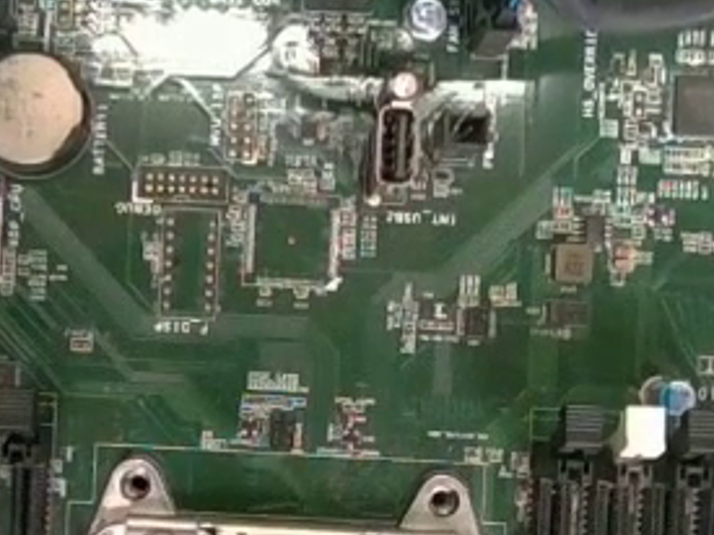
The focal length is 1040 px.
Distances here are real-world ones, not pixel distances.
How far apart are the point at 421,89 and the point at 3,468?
0.102 m

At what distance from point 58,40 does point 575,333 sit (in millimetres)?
109

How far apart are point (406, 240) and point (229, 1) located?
5.4cm

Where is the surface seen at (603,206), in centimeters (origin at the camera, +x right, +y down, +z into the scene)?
(4.4, -1.1, 19.8)

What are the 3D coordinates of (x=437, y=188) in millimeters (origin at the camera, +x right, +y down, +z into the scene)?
(14, -14, 195)

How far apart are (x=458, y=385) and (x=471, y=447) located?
12 millimetres

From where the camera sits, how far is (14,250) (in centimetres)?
18.4

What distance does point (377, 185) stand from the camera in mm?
183

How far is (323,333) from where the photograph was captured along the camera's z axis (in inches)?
7.44

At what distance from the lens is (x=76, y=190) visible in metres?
0.187

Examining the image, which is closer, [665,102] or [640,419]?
[640,419]

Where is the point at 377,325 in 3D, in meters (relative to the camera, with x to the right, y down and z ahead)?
(0.004, 0.011, 0.190)

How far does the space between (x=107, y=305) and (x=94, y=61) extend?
0.045m

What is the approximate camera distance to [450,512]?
0.187m

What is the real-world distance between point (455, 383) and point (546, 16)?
6.9 cm

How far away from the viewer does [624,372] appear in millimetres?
195

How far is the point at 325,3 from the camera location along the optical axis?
7.69 inches

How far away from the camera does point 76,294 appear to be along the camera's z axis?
0.185m

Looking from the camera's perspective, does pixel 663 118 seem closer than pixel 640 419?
No

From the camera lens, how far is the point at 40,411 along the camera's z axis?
17.7 centimetres
